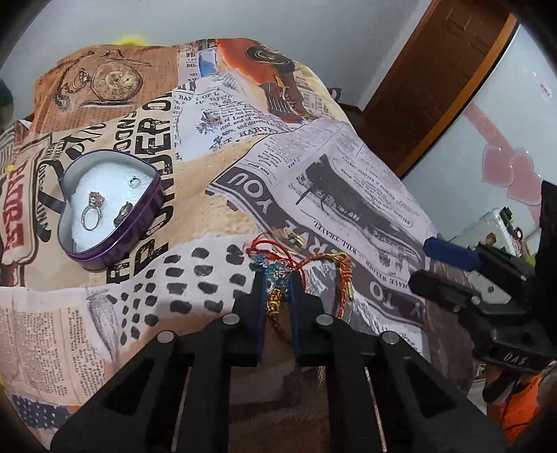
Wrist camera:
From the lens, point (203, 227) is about 133 millimetres away.
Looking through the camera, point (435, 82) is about 1086 millimetres away.
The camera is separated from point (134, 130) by 187 millimetres.
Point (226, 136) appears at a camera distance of 216 millimetres.
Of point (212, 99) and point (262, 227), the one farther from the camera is point (212, 99).
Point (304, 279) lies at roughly 133 millimetres from the camera.
